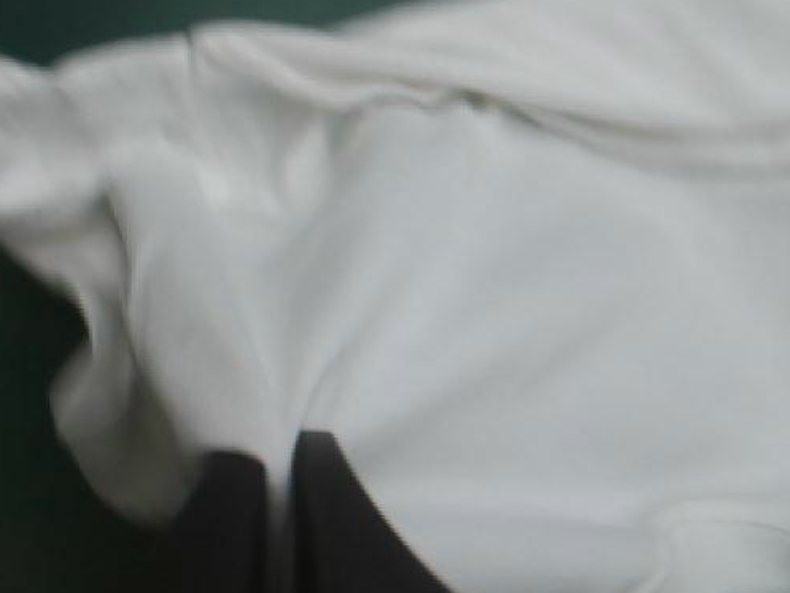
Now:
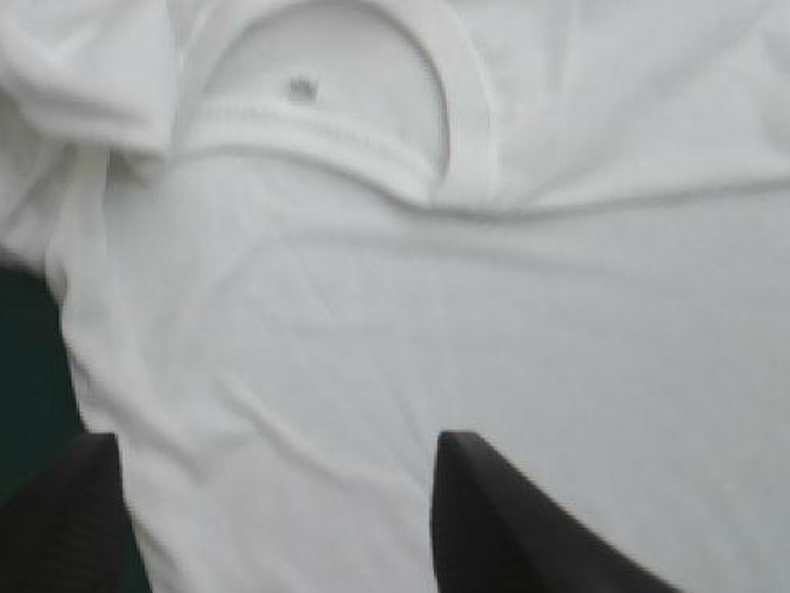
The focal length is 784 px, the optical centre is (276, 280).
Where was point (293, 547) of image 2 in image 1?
out of view
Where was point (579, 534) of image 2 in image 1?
on the gripper
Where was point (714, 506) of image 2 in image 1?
out of view
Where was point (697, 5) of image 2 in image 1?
out of view
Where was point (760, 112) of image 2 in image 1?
out of view
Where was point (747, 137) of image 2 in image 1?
out of view
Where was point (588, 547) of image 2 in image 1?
on the gripper
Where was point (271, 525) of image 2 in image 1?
out of view
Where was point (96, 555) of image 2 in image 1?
on the gripper
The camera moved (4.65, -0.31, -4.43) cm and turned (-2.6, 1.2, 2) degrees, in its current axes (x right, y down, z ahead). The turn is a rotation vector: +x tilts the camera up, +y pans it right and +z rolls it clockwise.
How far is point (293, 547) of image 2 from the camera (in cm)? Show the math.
Match in image 1: out of view, so can't triangulate
Depth by eye ≈ 32.8 cm
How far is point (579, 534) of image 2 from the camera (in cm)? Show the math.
Match in image 1: it moves with the camera, so can't triangulate
Depth by eye ≈ 8.7 cm
